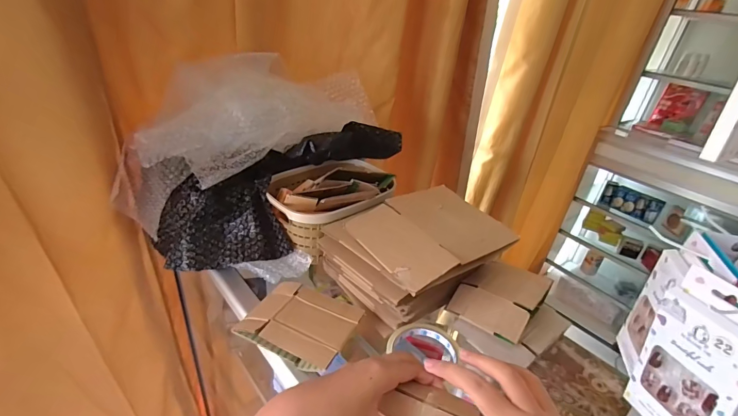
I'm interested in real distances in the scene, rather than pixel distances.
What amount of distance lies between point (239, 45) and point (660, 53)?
1.821 meters

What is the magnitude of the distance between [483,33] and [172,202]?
746mm

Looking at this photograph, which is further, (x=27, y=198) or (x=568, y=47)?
(x=568, y=47)

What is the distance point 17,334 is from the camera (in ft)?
1.762

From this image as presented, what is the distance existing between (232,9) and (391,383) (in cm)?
69.0

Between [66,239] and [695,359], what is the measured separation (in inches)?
30.92

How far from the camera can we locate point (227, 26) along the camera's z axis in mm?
695

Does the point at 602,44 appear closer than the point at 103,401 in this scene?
No

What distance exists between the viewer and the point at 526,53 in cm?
103.5

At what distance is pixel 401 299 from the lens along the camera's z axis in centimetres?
45.4

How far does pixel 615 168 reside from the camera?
165.3 centimetres

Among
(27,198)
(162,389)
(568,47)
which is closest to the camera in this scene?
(27,198)

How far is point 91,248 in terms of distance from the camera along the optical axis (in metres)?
0.617

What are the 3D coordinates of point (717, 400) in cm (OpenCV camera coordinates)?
(25.0, 13.8, 26.6)

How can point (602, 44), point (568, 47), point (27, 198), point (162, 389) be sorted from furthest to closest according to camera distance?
point (602, 44) → point (568, 47) → point (162, 389) → point (27, 198)

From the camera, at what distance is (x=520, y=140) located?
1204mm

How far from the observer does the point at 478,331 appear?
1.603 ft

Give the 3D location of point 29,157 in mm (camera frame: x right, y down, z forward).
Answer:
(-467, -70, 504)

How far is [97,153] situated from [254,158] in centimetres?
24.4

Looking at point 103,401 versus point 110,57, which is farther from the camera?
point 103,401

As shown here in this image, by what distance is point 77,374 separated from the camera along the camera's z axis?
0.627m

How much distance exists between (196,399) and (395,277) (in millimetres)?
898

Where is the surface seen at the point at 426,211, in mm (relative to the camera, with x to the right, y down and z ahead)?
(86, 5, 550)
